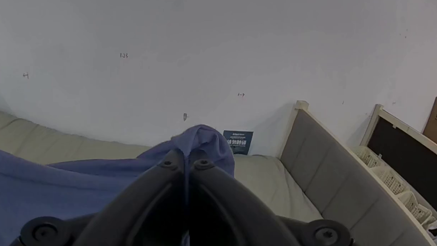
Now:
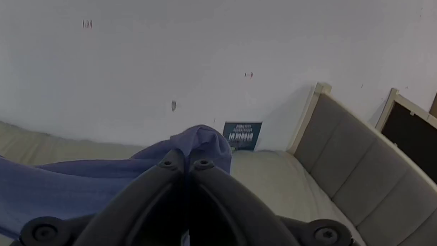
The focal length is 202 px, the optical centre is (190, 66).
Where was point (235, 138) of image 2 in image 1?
[232, 143]
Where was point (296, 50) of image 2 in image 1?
[279, 76]
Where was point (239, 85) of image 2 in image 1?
[234, 102]
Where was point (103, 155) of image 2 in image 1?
[130, 152]
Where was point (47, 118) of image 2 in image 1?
[85, 124]
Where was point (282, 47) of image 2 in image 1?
[267, 74]
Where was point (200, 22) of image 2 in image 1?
[204, 57]
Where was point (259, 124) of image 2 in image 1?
[250, 133]
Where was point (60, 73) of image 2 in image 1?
[100, 90]
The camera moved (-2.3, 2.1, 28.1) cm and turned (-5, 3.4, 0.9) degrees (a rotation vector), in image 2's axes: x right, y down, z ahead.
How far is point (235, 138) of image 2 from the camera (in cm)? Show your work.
Match in image 1: (232, 143)
Lens distortion: too large to triangulate
Depth by eye ≈ 85.1 cm
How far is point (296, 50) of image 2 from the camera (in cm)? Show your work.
Match in image 1: (279, 76)
Lens distortion: too large to triangulate
Depth by eye ≈ 75.0 cm
